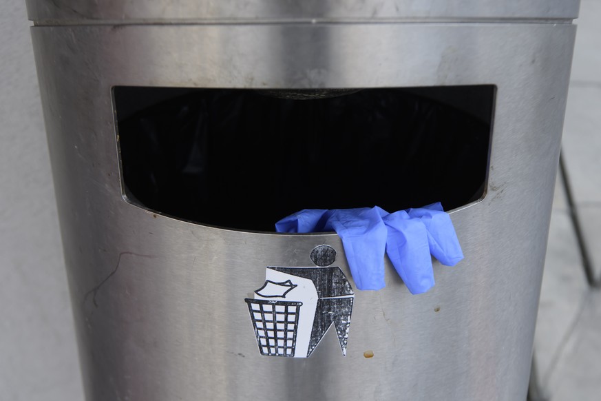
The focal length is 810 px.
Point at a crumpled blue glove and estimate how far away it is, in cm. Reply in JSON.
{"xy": [388, 238], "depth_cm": 58.2}
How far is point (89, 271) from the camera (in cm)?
66.4
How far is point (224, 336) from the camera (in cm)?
61.3
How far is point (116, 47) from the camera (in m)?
0.569
